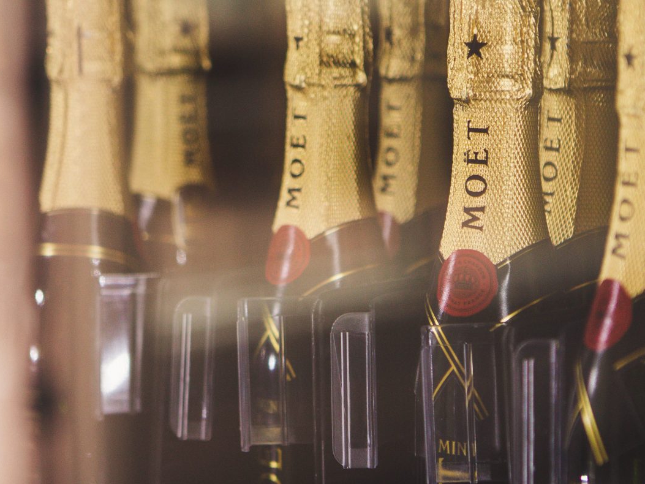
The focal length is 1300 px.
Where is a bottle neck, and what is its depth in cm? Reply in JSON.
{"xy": [169, 135], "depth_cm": 53.1}
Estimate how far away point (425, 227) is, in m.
0.48
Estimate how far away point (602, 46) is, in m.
0.40
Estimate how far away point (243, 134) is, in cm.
55.2
